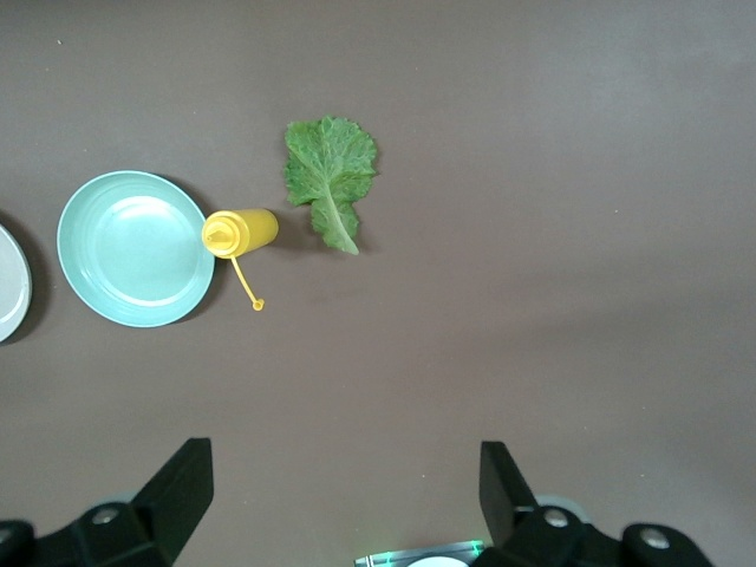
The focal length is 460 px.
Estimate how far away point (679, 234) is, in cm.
58.8
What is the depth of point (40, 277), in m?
0.602
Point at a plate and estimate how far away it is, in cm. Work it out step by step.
Position in the image: (137, 262)
Edge pixels: (135, 171), (135, 326)
Size in pixels = 326 − 171 = 155 px
Real size ≈ 19.7 cm
Depth = focal length × real size / size in pixels = 460 × 19.7 / 155 = 58.5 cm
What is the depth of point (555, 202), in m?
0.581
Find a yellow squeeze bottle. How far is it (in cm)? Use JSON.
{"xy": [232, 233], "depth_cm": 43.9}
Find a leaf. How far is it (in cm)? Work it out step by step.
Position in the image: (328, 171)
Edge pixels: (330, 117), (330, 246)
Size in pixels = 246 − 117 = 129 px
Real size ≈ 15.6 cm
Depth = focal length × real size / size in pixels = 460 × 15.6 / 129 = 55.6 cm
